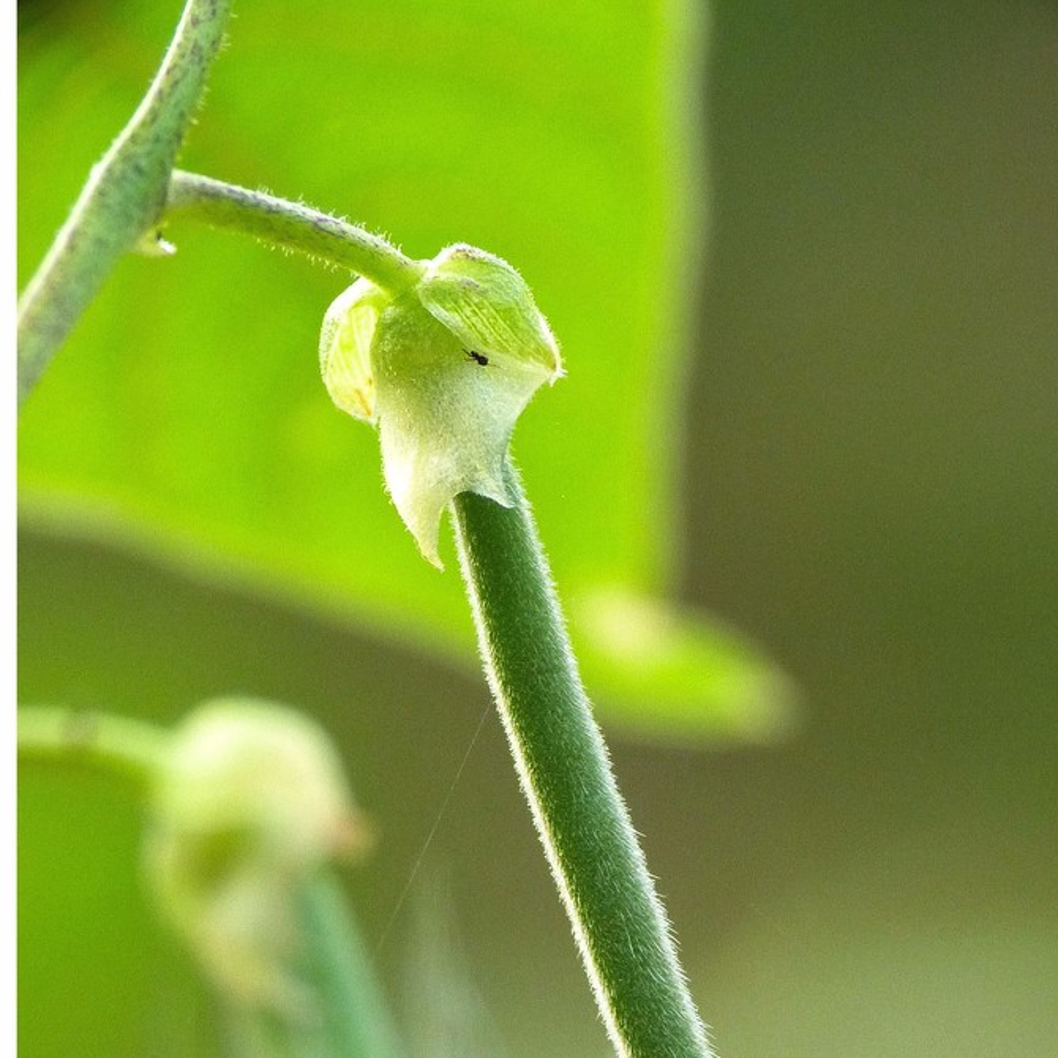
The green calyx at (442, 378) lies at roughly 5 inches from the camera.
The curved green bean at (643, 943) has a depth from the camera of 4 inches.
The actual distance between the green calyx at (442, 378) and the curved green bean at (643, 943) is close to 1 inch.
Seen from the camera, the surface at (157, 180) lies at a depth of 4 inches.
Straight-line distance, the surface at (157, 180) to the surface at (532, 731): 1 inch.
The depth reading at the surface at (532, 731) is 4 inches.
